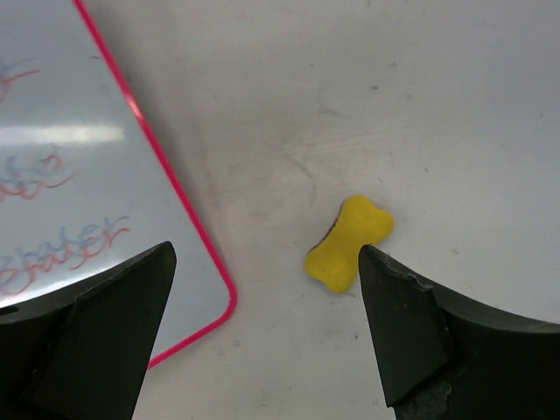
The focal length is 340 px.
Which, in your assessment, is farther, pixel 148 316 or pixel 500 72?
pixel 500 72

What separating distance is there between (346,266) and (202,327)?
135 mm

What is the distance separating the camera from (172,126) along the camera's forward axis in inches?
11.32

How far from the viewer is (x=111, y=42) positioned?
11.48 inches

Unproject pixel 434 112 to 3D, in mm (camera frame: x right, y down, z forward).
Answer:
(117, -78, 258)

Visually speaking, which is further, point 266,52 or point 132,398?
point 266,52

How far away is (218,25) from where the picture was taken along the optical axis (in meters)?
0.277

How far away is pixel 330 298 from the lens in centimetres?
27.7

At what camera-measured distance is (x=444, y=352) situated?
0.074 meters

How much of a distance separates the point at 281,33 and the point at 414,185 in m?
0.159

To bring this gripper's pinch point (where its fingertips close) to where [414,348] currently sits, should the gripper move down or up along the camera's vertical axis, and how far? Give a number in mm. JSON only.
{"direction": "down", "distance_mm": 19}

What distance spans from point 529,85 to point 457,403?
0.869 ft

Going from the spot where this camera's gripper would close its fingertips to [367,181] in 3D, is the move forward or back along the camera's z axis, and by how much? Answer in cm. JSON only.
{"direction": "forward", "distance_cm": 11.8}

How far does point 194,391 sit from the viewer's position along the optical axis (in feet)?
0.976

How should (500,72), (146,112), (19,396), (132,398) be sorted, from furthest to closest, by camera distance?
(146,112) → (500,72) → (132,398) → (19,396)

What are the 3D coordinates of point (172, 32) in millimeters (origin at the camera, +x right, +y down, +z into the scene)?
(-90, -152, 283)

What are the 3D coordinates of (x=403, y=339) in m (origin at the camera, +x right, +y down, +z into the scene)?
(0.036, 0.036, 0.099)

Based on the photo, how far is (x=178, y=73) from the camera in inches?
11.20

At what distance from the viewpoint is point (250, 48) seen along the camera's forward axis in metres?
0.275

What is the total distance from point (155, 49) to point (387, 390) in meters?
0.298

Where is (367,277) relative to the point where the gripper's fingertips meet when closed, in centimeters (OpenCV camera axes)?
(4.2, 0.9, -1.0)

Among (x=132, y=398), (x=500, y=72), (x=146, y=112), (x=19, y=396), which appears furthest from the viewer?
(x=146, y=112)

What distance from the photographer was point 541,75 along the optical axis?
0.809ft

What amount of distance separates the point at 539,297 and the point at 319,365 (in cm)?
17.6

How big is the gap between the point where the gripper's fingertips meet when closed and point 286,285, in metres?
0.138

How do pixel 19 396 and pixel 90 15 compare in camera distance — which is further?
pixel 90 15

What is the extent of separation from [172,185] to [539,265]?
0.958 feet
